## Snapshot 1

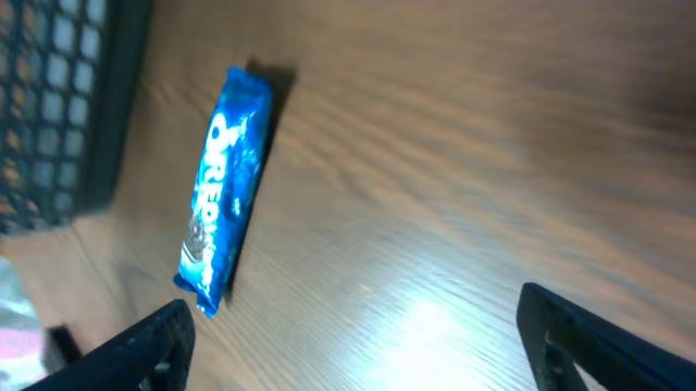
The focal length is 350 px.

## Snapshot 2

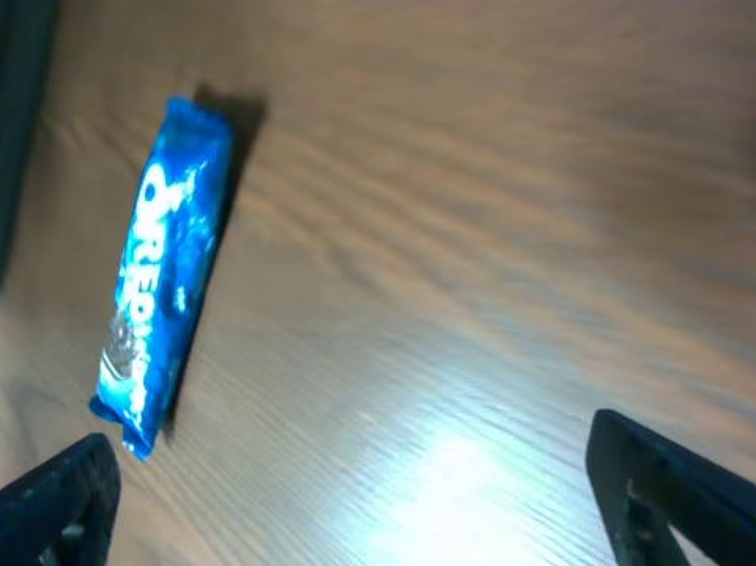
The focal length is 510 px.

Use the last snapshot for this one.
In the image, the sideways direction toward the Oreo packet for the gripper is left.
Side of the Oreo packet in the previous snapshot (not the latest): left.
